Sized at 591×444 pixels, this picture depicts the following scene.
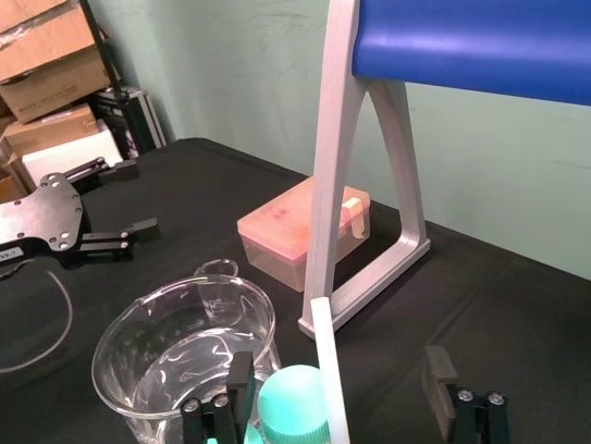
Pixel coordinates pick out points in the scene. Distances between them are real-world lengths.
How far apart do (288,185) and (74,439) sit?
1.234 feet

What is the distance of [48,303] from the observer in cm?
45.6

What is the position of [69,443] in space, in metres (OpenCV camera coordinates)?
(-0.164, 0.160, 0.317)

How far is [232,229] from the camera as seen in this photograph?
0.520m

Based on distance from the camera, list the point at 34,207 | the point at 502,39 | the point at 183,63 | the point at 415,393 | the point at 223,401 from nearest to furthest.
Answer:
the point at 223,401 < the point at 502,39 < the point at 415,393 < the point at 34,207 < the point at 183,63

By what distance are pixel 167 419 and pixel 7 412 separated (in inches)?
9.60

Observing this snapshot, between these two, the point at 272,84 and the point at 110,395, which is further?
the point at 272,84

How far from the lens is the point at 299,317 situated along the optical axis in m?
0.384

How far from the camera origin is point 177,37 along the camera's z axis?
1.274m

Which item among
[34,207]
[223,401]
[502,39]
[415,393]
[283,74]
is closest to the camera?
[223,401]

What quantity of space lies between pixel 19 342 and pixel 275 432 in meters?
0.346

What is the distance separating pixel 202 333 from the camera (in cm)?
27.0

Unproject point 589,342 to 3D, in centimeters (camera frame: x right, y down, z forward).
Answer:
(22.3, 9.1, 31.4)

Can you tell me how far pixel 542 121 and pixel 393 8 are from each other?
45.1 cm

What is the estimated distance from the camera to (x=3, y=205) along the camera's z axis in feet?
1.136

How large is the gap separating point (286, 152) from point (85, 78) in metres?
0.950

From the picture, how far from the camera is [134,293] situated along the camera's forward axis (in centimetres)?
44.7

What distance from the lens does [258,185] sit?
60.6 cm

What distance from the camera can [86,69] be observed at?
1583mm

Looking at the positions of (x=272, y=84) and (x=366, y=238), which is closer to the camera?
(x=366, y=238)

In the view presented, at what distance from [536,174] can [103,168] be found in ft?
1.937

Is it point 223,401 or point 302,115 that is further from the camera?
point 302,115

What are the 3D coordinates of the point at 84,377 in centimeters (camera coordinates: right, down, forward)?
(-17.7, 13.0, 36.6)
